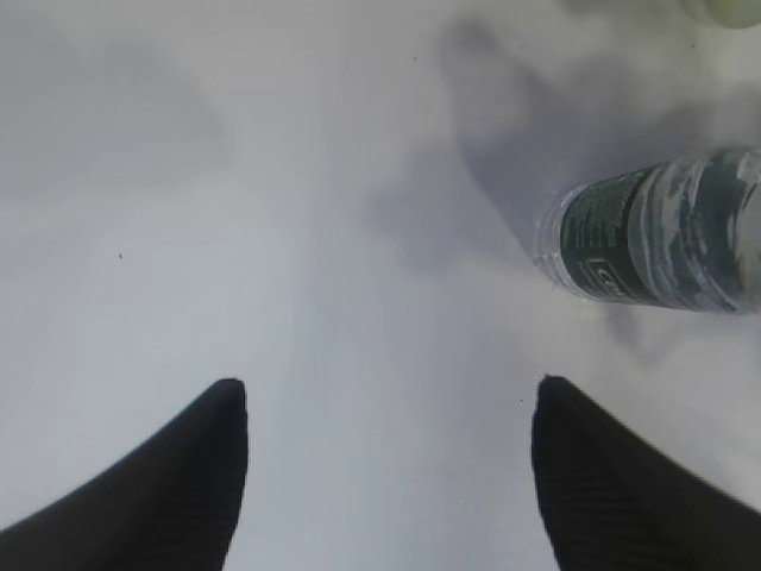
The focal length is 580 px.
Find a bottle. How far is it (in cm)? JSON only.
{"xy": [664, 234], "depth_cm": 19.4}
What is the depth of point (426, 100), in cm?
28.1
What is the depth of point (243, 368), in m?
0.267
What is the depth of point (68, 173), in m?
0.256
